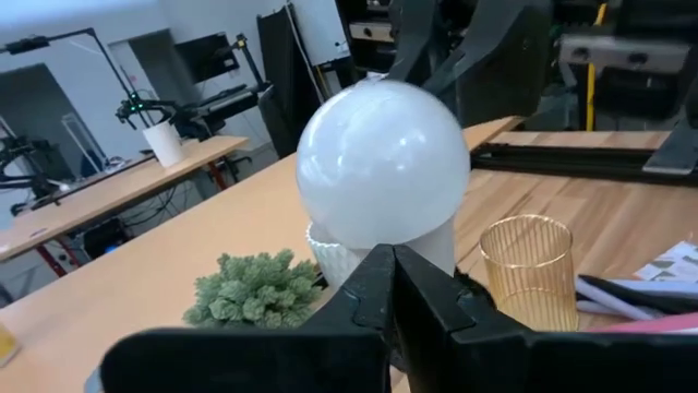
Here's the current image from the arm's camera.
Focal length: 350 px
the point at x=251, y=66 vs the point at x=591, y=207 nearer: point at x=591, y=207
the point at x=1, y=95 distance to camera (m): 3.0
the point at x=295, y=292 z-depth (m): 0.4
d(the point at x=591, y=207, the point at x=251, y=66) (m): 3.0
